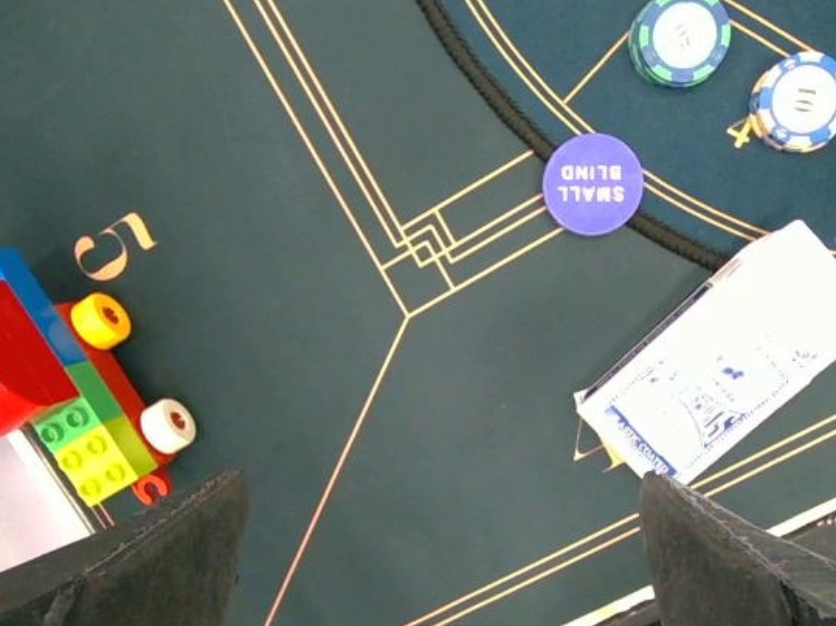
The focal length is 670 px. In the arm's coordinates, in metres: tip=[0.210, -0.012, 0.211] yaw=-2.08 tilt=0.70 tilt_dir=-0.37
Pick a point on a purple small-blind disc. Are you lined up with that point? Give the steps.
Purple small-blind disc: at (593, 168)
Spot straight below the gripper: (501, 364)
Error right in the image ≈ 0.043 m
Error up in the image ≈ 0.096 m
Image right, in the arm's axes = (cos(yaw), sin(yaw)) = (cos(-2.08), sin(-2.08)) = (-0.487, -0.873)
Image up, in the arm's axes = (-sin(yaw), cos(yaw)) = (0.873, -0.487)
Move = error right × image right + error up × image up = 0.043 × (-0.487, -0.873) + 0.096 × (0.873, -0.487) = (0.063, -0.084) m
New position = tip + move = (0.210, -0.012) + (0.063, -0.084) = (0.273, -0.096) m
Length of the move = √(0.063² + (-0.084)²) = 0.105 m
Lined up (within 0.02 m)? 0.105 ≥ 0.02, so no
